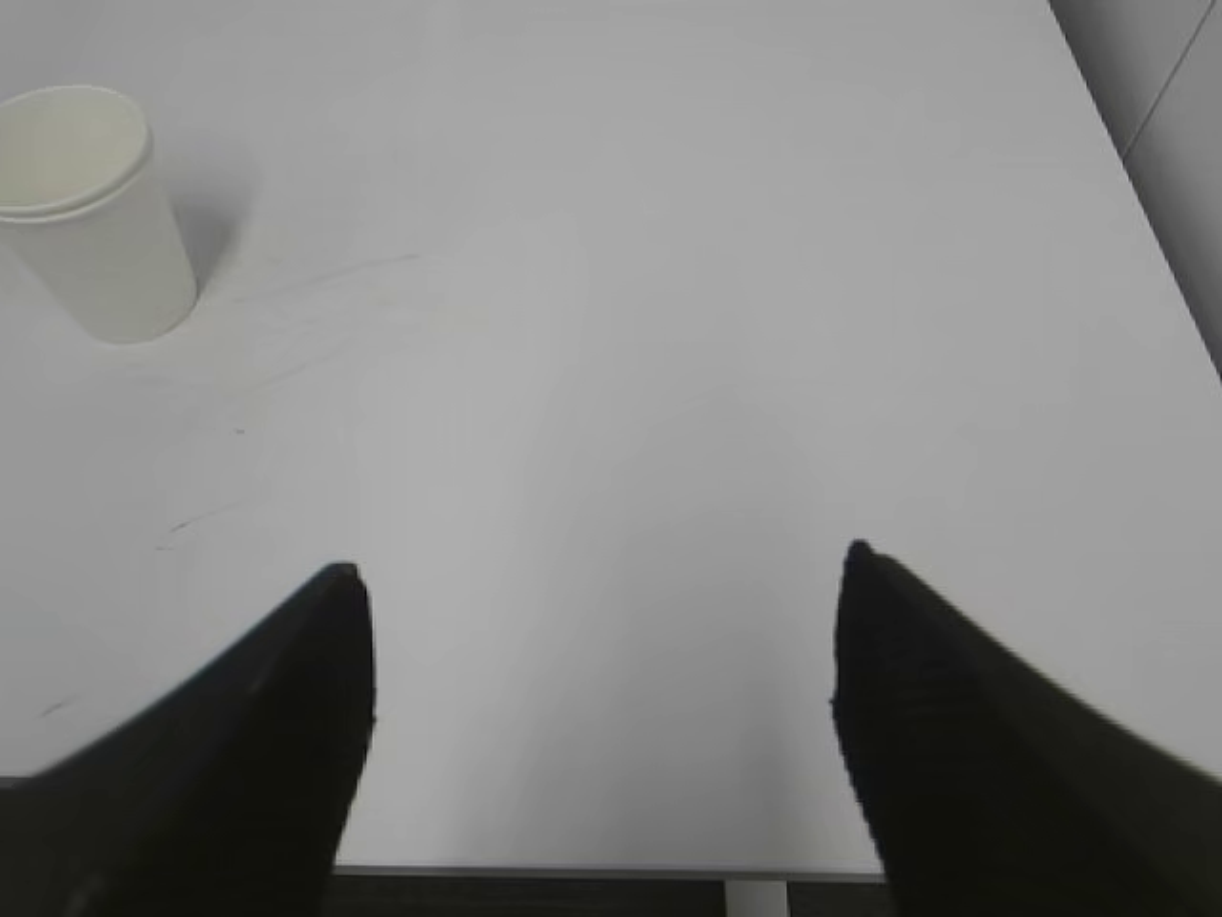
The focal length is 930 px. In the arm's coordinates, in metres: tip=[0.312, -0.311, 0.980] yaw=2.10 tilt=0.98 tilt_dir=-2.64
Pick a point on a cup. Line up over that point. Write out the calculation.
Cup: pixel (92, 207)
Where the gripper would land: (567, 855)
Error right in the image ≈ -0.177 m
Error up in the image ≈ 0.214 m
Image right, in the arm's axes = (cos(yaw), sin(yaw)) = (cos(2.10), sin(2.10)) = (-0.505, 0.863)
Image up, in the arm's axes = (-sin(yaw), cos(yaw)) = (-0.863, -0.505)
Move = error right · image right + error up · image up = -0.177 · (-0.505, 0.863) + 0.214 · (-0.863, -0.505) = (-0.095, -0.261) m
Goal = tip + move = (0.312, -0.311) + (-0.095, -0.261) = (0.217, -0.572) m
Distance to move = √((-0.095)² + (-0.261)²) = 0.278 m
Already lined up (within 0.02 m)? 0.278 ≥ 0.02, so no
